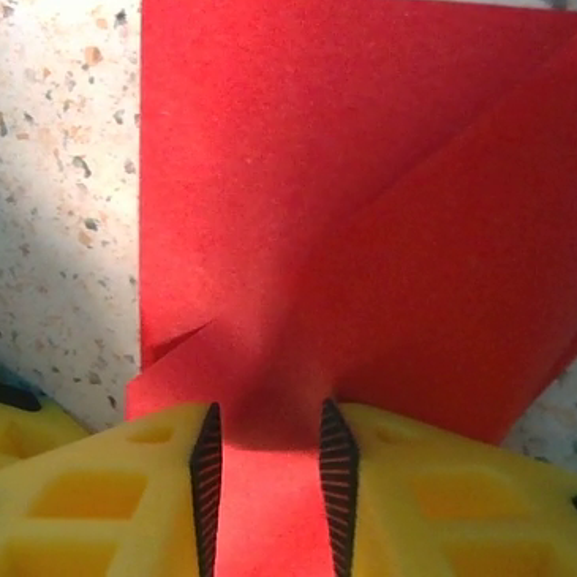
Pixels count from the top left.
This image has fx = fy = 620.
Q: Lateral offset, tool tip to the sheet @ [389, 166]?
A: 0.014 m right
